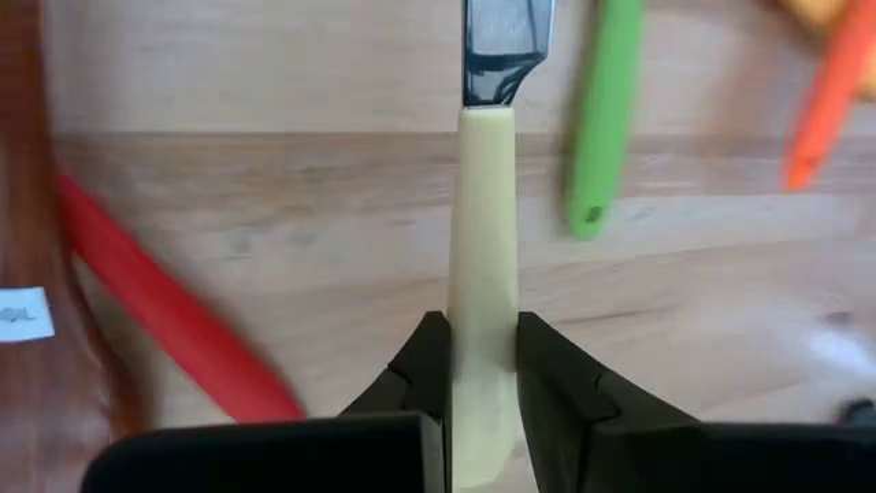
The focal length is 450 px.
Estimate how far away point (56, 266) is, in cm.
9.6
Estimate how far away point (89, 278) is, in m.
0.110
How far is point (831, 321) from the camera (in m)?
0.236
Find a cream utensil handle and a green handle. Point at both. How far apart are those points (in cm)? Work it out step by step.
Cream utensil handle: at (482, 303), depth ~ 9.0 cm
Green handle: at (607, 104), depth ~ 13.2 cm
Difference across the image ~ 6.8 cm
Depth difference = 13.2 - 9.0 = 4.2 cm
Straight-line distance = sqrt(difference across the image**2 + depth difference**2) = sqrt(6.8**2 + 4.2**2) = 8.0 cm
